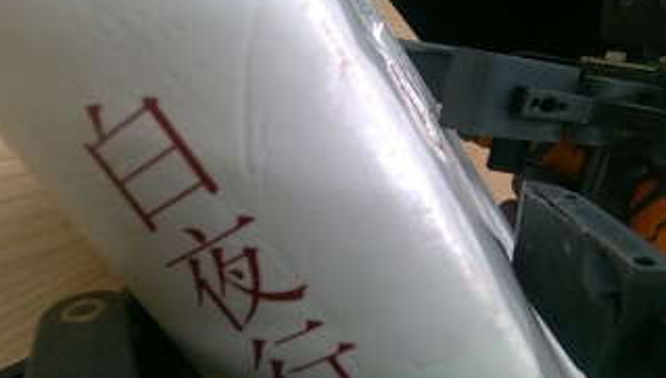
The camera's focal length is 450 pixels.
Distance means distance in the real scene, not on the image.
Query: Kindly provide the distance between the point at column 452, row 358 and the point at column 500, row 130.
Result: 98 millimetres
Query: What distance is the point at column 13, row 161 from the camera at?
Result: 109 millimetres
Query: So how far away from us is the point at column 452, row 358 in this picture?
Result: 61 millimetres
Query: Could you check if the point at column 385, row 339 is closer to the camera than 100 millimetres?
Result: Yes
Query: Quick one: depth of the point at column 500, row 130?
Result: 143 millimetres
Query: What distance is there between the point at column 629, row 247 and the point at column 11, row 249?
Result: 120 millimetres
Query: does the point at column 629, row 247 sit closer to the lens than the point at column 11, row 249 does
Result: Yes
Query: Looking at this photo, what's the depth of the point at column 320, row 360?
Result: 62 millimetres
